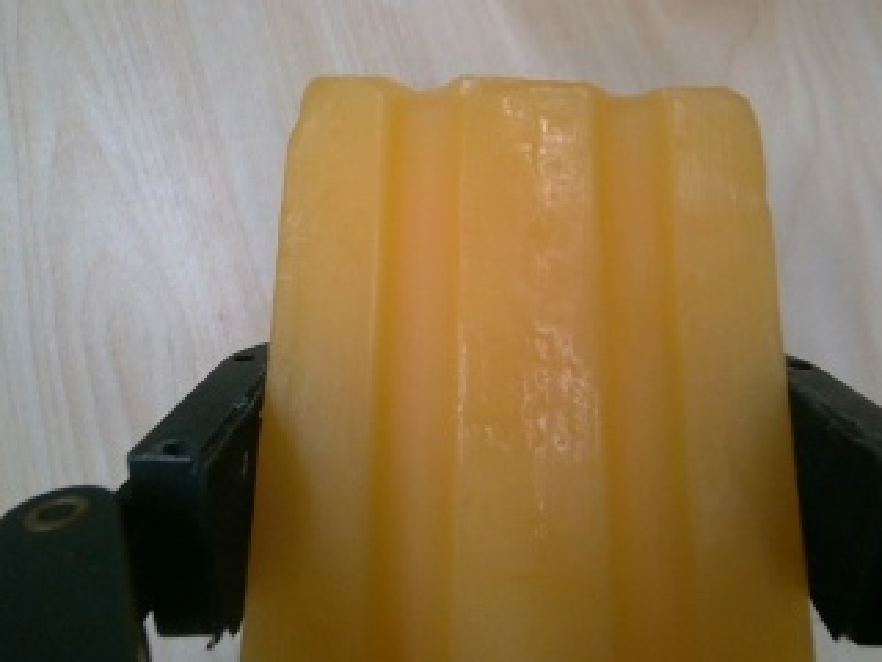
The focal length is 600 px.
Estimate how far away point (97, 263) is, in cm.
15.1
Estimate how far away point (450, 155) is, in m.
0.08
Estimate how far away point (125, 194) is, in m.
0.15
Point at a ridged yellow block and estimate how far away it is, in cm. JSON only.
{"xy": [527, 492], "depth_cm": 7.2}
